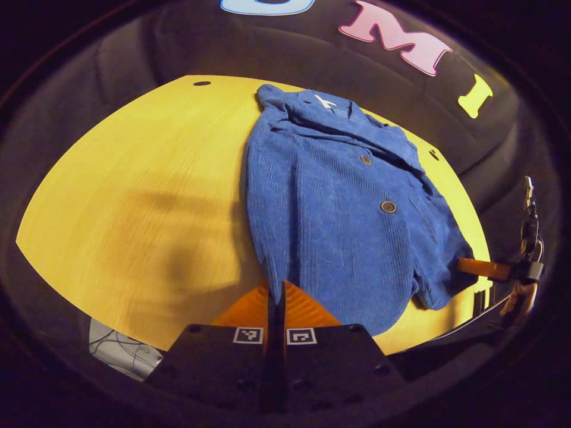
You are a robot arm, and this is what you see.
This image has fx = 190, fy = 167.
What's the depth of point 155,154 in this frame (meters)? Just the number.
0.213
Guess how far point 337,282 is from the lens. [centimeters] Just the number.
16.6
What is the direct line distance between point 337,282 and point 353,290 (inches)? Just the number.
0.8
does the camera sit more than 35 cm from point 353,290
nope
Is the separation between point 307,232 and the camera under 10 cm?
nope
